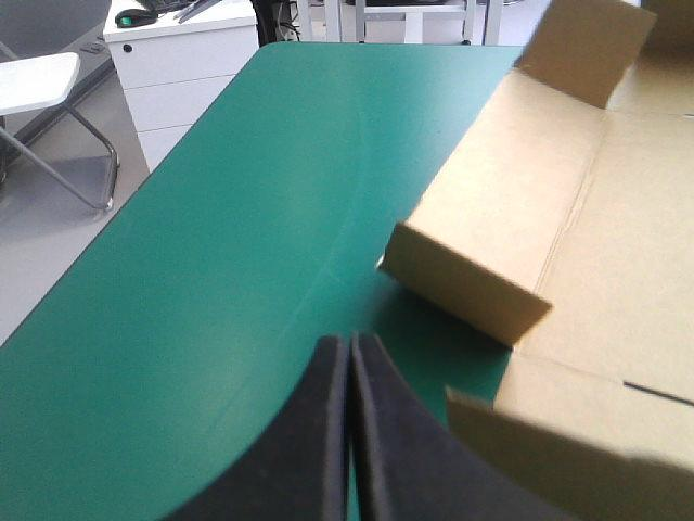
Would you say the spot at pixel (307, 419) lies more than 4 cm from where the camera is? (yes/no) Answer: yes
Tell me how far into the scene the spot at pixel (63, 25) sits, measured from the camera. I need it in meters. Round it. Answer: Looks like 2.74 m.
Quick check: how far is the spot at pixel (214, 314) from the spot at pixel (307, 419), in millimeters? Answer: ~297 mm
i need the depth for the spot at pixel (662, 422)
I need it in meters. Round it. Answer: I'd say 0.29 m.
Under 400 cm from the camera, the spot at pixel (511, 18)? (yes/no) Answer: yes
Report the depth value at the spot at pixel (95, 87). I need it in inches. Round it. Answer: 105 in, roughly.
